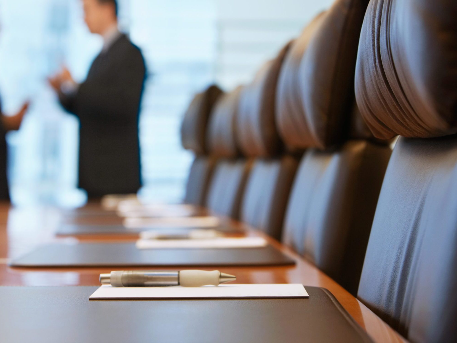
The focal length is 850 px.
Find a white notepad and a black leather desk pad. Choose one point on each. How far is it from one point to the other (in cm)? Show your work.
White notepad: at (202, 291), depth ≈ 95.2 cm
Black leather desk pad: at (148, 256), depth ≈ 124.7 cm
Gap across the image ≈ 7.6 cm
Depth gap = 124.7 − 95.2 = 29.5 cm
Total distance = √(gap across the image² + depth gap²) = √(7.6² + 29.5²) = 30.5 cm
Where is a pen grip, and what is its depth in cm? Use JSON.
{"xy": [199, 277], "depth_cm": 97.9}
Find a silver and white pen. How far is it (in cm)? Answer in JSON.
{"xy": [165, 277], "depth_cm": 98.2}
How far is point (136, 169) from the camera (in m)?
3.357
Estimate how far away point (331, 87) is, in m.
1.358
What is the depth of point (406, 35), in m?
0.902
